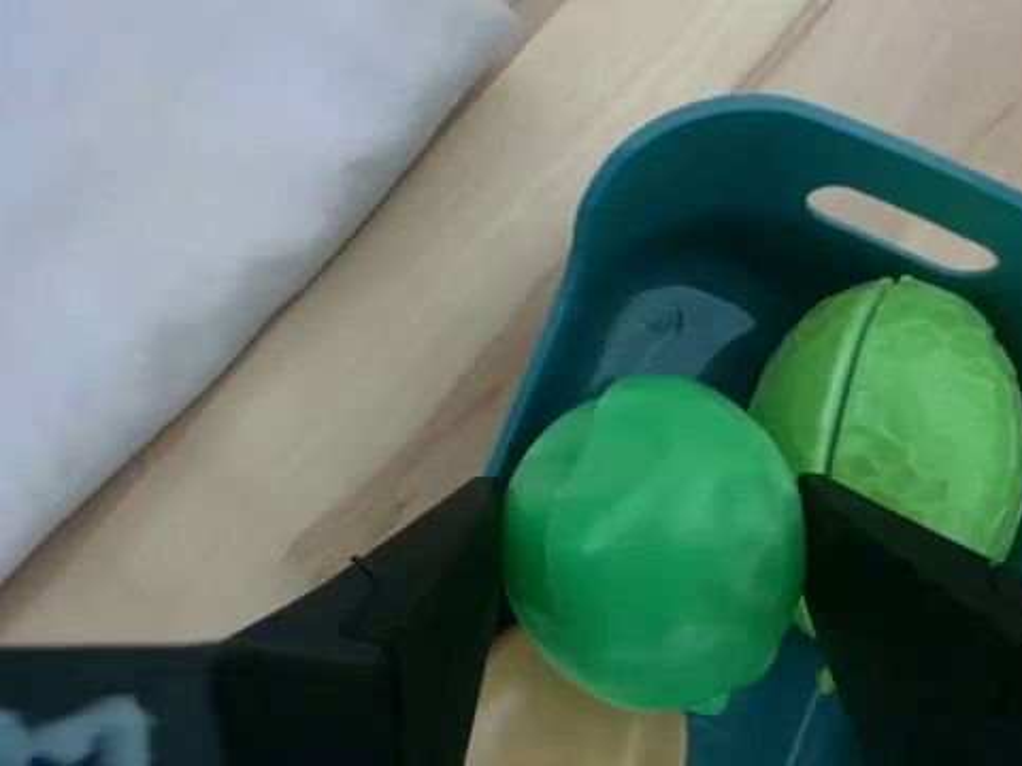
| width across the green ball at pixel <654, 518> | 3.8 centimetres |
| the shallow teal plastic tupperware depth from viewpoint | 14.1 centimetres |
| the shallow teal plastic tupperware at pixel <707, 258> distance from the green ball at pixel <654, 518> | 7.5 centimetres |
